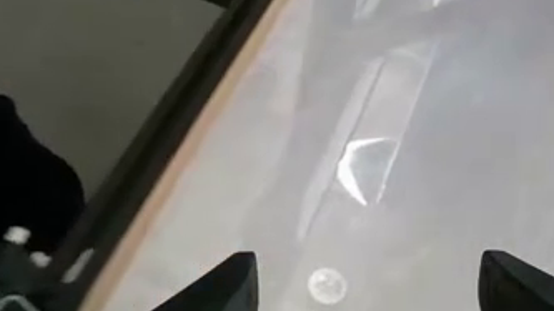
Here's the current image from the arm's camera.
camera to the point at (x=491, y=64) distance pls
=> 30.5 centimetres, roughly.
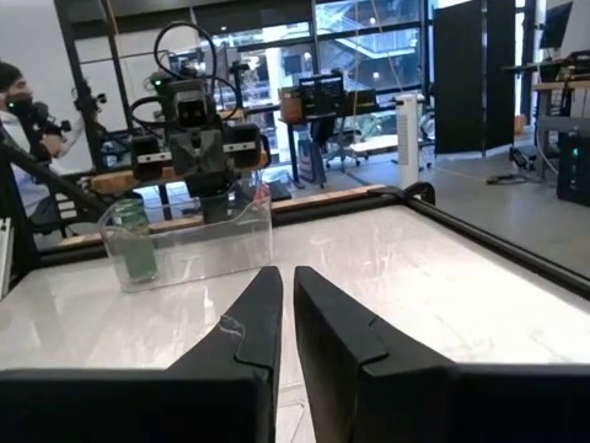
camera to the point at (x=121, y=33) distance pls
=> 345.5 centimetres, roughly.
